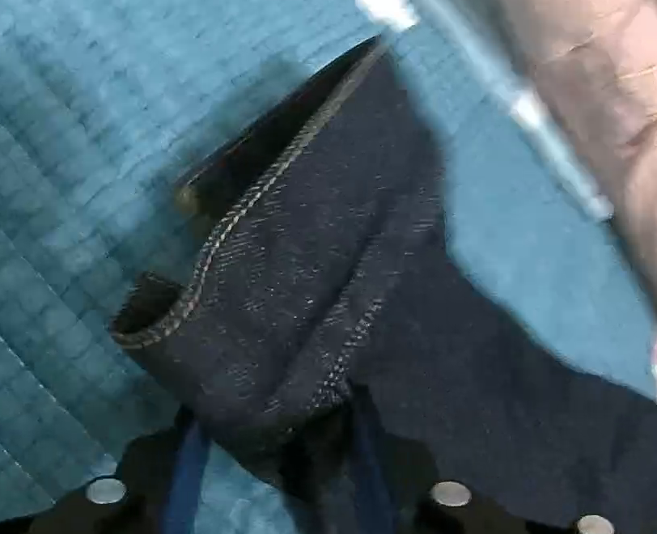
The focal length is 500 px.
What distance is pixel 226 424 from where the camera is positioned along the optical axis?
99mm

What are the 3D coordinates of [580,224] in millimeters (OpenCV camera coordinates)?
(148, -25, 266)

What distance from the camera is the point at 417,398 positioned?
0.534 feet

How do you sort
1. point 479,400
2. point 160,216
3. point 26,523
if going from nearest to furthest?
point 26,523 → point 160,216 → point 479,400

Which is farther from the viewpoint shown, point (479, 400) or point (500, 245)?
point (500, 245)

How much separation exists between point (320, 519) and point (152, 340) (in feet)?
0.263

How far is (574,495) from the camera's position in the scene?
19.7 centimetres

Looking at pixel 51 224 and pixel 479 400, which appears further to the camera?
pixel 479 400

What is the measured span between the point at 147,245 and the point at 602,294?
247mm

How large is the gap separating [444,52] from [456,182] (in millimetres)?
80

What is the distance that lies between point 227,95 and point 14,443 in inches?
4.98

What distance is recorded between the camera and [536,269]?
0.227 metres

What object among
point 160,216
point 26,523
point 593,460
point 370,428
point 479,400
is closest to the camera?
point 26,523

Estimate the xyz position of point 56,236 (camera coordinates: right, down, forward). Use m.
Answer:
(-0.072, -0.009, 0.119)

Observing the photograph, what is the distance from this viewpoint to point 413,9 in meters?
0.236

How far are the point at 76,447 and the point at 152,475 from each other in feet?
0.139

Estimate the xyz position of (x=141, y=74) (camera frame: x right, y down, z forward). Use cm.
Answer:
(-5.9, -6.3, 14.4)

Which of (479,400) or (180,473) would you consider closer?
(180,473)

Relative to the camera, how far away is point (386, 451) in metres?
0.092

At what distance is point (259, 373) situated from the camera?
101 mm

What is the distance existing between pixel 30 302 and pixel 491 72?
0.251 meters

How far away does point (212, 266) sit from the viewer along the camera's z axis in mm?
94

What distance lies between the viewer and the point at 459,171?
0.216m
